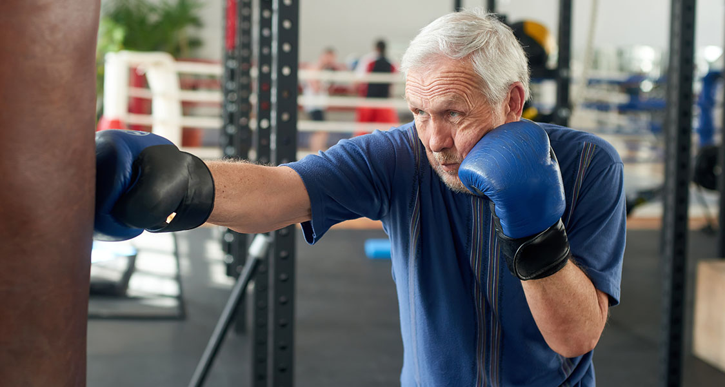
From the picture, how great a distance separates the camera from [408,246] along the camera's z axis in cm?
132

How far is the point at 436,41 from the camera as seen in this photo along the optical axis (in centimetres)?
120

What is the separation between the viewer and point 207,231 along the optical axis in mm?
5699

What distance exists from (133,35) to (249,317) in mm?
9061

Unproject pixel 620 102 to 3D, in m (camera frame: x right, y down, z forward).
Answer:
(3.69, -1.30, 8.88)

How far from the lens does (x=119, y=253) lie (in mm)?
3021

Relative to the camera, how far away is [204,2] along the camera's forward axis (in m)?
12.8

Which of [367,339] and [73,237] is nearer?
[73,237]

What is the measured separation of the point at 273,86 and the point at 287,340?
2.20 feet

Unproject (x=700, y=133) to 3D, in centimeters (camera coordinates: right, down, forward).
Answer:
(363, -64, 668)

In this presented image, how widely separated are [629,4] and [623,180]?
14012 mm

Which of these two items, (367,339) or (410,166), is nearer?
(410,166)

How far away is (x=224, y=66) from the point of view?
370cm

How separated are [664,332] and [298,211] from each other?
1593 mm

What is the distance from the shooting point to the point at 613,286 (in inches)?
48.0

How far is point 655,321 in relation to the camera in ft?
11.5

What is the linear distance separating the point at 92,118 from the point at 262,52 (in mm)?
1583

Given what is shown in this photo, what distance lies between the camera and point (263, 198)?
1180 millimetres

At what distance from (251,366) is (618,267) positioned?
6.18ft

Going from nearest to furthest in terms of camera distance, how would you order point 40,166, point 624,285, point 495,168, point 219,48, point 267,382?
point 40,166 < point 495,168 < point 267,382 < point 624,285 < point 219,48

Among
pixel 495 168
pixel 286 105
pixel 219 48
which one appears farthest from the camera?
pixel 219 48

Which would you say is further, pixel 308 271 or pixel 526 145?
pixel 308 271

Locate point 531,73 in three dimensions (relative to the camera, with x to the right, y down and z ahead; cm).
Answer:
(90, -64, 330)
